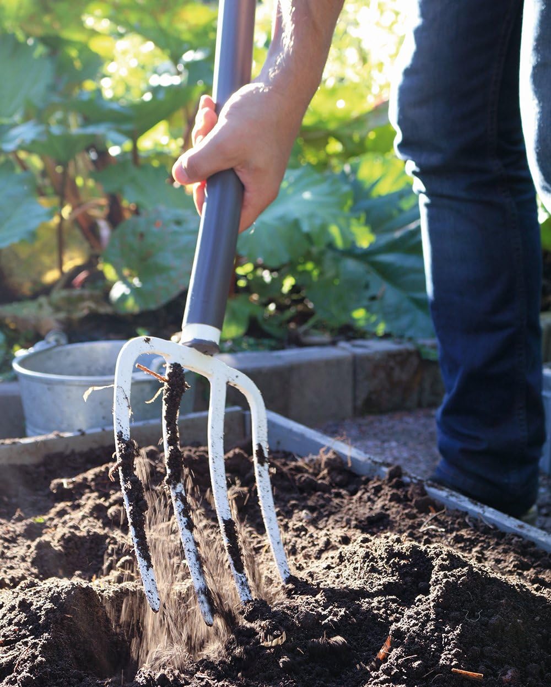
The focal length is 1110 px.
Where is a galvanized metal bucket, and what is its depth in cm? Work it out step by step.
Position in the image: (72, 379)
Endpoints: (20, 383), (192, 391)
Size in pixels = √((192 - 20)² + (391 - 383)²) = 172 px
Actual size ≈ 26.3 cm
Depth = focal length × actual size / size in pixels = 1110 × 26.3 / 172 = 169.7 cm
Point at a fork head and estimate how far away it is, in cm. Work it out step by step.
Position in the image: (175, 458)
Endpoints: (165, 341), (212, 621)
Size in pixels = √((212 - 165)² + (621 - 341)²) = 284 px
Actual size ≈ 30.5 cm
Depth = focal length × actual size / size in pixels = 1110 × 30.5 / 284 = 119.2 cm
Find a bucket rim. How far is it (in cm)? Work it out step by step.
Position in the image: (72, 377)
Endpoints: (11, 366), (161, 356)
Size in pixels = √((161 - 11)² + (366 - 356)²) = 150 px
Actual size ≈ 22.2 cm
Depth = focal length × actual size / size in pixels = 1110 × 22.2 / 150 = 164.3 cm
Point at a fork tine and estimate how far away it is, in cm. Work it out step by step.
Position in the image: (178, 488)
Endpoints: (170, 364), (208, 625)
Size in pixels = √((208 - 170)² + (625 - 364)²) = 264 px
Actual size ≈ 27.9 cm
Depth = focal length × actual size / size in pixels = 1110 × 27.9 / 264 = 117.3 cm
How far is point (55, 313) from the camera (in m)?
2.27
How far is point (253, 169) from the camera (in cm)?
127.0
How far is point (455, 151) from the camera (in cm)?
141.7
